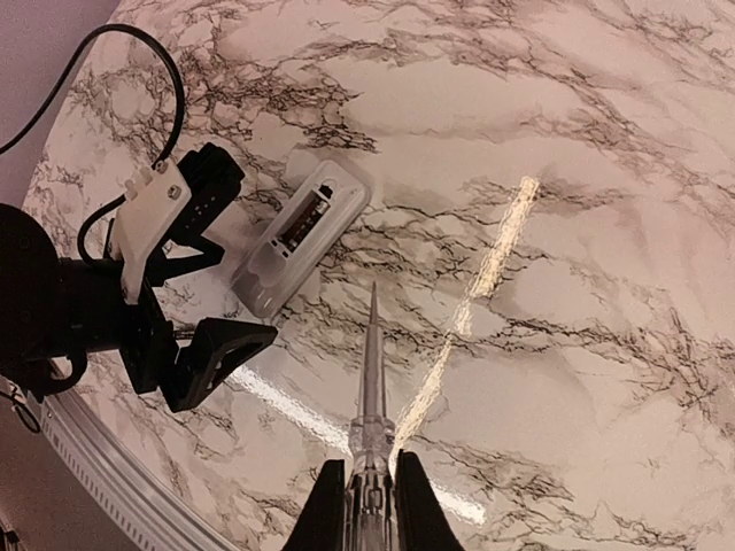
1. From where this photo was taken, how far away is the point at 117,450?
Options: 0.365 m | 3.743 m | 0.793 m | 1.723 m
0.365 m
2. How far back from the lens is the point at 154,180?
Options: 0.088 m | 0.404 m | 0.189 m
0.189 m
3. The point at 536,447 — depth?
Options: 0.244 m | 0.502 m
0.244 m
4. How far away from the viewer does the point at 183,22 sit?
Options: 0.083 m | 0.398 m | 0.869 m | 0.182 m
0.398 m
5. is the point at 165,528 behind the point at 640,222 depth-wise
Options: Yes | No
Yes
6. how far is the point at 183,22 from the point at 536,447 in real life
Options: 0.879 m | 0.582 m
0.582 m
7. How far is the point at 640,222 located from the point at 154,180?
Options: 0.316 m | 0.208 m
0.316 m
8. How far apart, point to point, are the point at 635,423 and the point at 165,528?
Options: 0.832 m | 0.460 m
0.460 m
